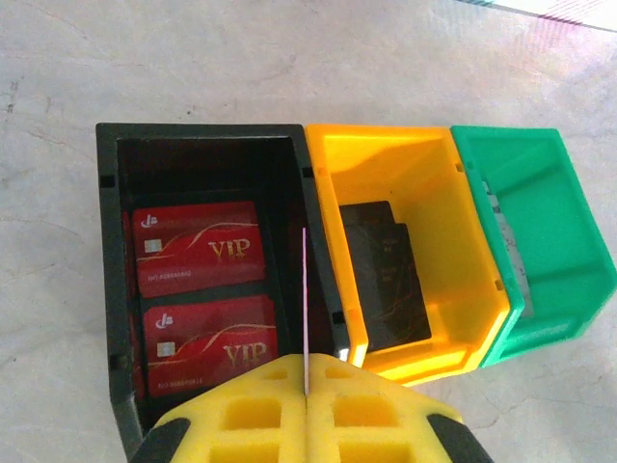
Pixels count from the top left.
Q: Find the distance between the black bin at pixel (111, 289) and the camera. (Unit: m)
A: 0.178 metres
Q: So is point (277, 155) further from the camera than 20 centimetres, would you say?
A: Yes
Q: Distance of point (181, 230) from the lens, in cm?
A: 26.6 centimetres
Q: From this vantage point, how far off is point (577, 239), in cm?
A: 31.8 centimetres
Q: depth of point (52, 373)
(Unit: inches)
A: 8.9 inches
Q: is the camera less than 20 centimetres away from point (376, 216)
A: No
